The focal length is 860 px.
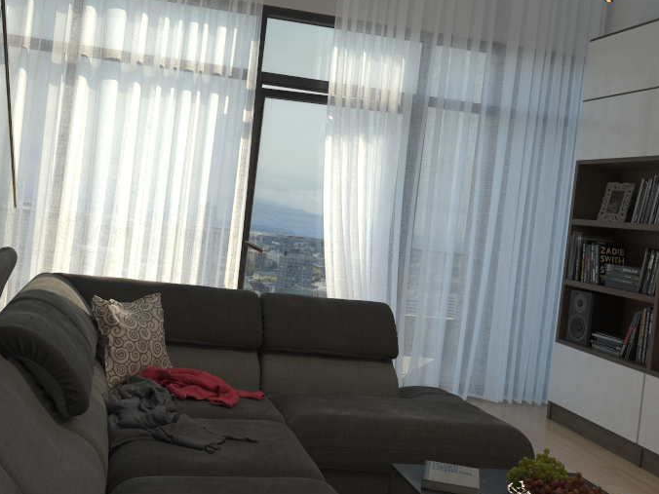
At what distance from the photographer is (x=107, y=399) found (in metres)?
3.00

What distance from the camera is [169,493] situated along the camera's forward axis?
2.25m

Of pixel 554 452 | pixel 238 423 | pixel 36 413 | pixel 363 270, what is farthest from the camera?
pixel 363 270

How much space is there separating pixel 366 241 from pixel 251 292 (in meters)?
1.71

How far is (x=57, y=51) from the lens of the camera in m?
5.15

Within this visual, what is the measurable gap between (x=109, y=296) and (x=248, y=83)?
2.13 metres

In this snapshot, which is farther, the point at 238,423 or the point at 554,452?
the point at 554,452

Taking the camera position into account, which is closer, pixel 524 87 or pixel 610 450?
pixel 610 450

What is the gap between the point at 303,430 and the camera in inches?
127

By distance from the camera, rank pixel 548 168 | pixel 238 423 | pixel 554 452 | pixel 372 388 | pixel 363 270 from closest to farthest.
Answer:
1. pixel 238 423
2. pixel 372 388
3. pixel 554 452
4. pixel 363 270
5. pixel 548 168

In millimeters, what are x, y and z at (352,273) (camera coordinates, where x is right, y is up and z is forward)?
(146, -168, 5570)

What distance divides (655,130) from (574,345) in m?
1.45

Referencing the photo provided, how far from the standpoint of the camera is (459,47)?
576 centimetres

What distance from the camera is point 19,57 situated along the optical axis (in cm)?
516

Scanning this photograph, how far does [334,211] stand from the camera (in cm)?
554

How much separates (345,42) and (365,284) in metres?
1.57

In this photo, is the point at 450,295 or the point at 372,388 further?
the point at 450,295

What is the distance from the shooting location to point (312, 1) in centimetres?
569

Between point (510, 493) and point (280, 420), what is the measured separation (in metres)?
0.90

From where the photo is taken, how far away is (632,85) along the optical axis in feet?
16.8

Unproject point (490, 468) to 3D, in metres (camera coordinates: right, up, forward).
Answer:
(0.62, -0.85, 3.39)

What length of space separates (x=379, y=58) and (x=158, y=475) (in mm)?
3758

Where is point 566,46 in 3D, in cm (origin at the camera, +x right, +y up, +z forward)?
(164, 139, 599)
